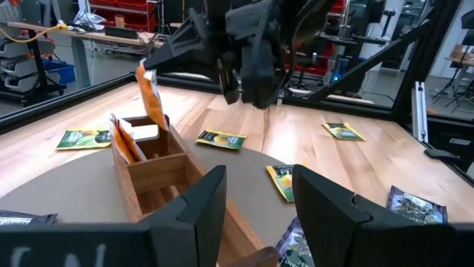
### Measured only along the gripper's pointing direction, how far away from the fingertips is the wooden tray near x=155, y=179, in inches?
5.3

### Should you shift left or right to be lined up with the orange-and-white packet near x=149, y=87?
left

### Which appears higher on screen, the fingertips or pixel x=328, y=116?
pixel x=328, y=116

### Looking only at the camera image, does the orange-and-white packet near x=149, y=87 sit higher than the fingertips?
yes

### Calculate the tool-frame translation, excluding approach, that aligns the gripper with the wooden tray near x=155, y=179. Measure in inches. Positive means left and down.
[4.0, 3.1]

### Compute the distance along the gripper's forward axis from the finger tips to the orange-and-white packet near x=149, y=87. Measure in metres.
0.161

